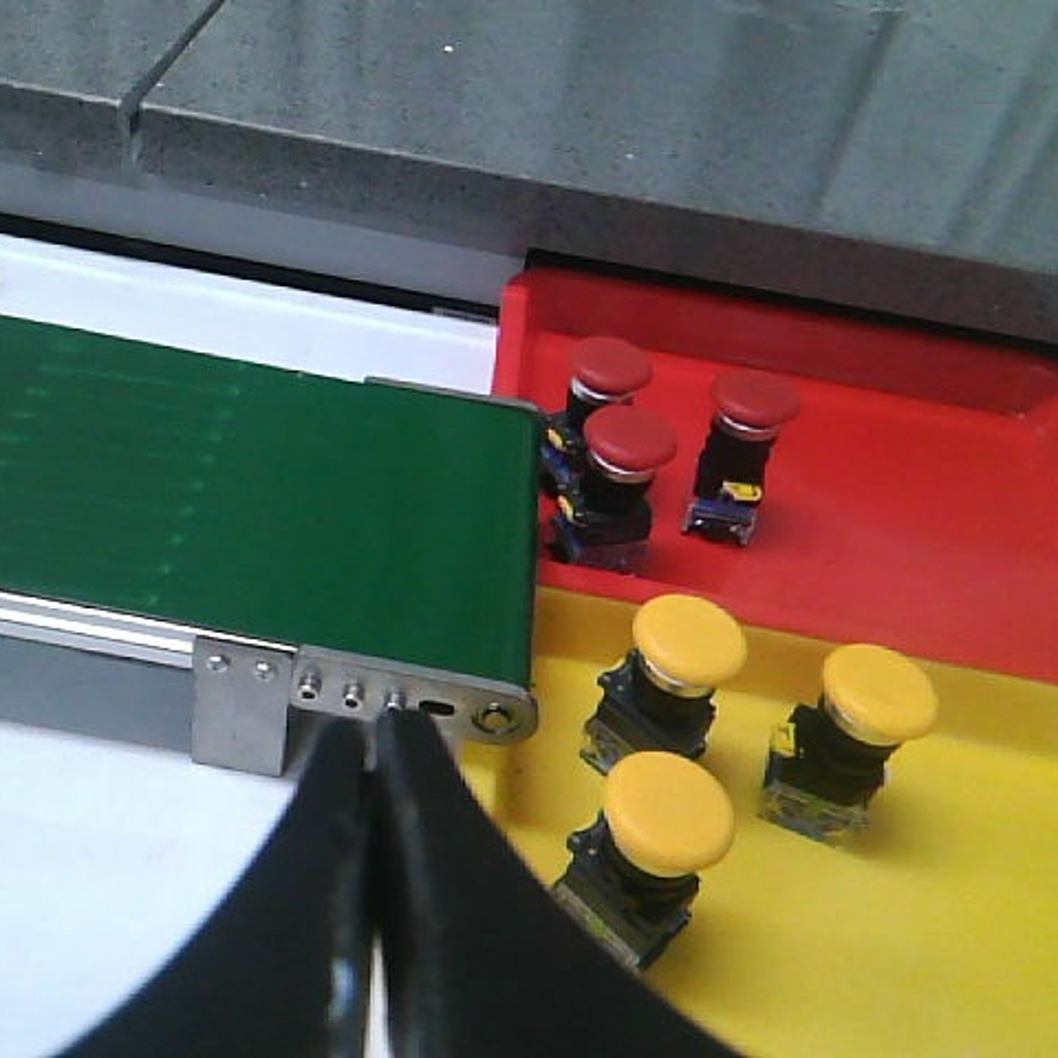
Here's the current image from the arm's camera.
If the goal is to get the yellow tray at (929, 937) farther from the photo's vertical midline, should I tap its left or right side?
(1) right
(2) left

(2)

Would a line sliding down from the top of the photo reach the yellow button at (668, 810) before the round red mushroom-head button at (629, 439)?
(1) yes
(2) no

(2)

Going by the picture, should the yellow tray at (929, 937) be shifted left or right to make it less off-centre?
(1) right
(2) left

(2)

